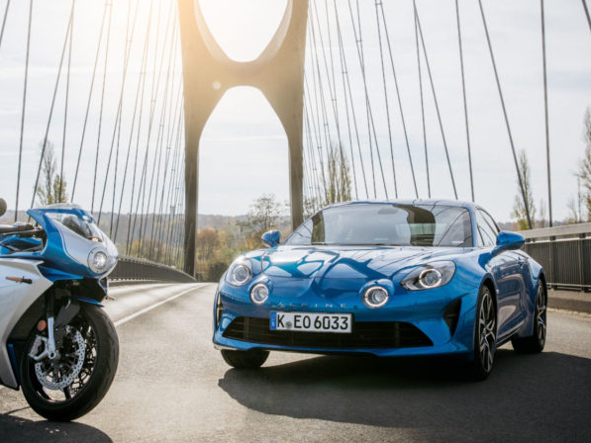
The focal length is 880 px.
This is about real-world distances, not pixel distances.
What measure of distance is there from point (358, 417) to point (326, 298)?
118cm

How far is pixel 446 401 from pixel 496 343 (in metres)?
1.29

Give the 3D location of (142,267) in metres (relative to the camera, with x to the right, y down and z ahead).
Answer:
(-5.78, 1.73, 32.84)

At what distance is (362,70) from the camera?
37199mm

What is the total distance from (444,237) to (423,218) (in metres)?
0.36

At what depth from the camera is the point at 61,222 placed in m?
4.36

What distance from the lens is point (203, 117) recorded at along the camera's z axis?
50.8 meters

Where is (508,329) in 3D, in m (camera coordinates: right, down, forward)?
(1.55, 0.79, 6.52)

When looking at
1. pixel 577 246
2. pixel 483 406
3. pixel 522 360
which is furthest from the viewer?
pixel 577 246

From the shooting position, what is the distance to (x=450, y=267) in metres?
5.63

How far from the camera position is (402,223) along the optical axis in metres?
6.81

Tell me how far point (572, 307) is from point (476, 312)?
6.62m

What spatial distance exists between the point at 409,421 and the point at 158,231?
49.4 metres

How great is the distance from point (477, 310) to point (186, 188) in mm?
49140

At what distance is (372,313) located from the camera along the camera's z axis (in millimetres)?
5329

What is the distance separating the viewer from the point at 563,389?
534cm

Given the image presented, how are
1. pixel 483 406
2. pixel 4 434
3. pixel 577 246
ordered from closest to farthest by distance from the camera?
pixel 4 434 < pixel 483 406 < pixel 577 246

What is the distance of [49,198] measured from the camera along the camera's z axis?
178 feet

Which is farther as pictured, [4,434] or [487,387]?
[487,387]

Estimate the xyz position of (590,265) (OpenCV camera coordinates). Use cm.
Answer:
(433, 65, 1320)

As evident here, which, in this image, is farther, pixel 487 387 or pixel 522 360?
pixel 522 360

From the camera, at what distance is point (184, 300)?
16.3 metres

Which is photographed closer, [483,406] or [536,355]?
[483,406]
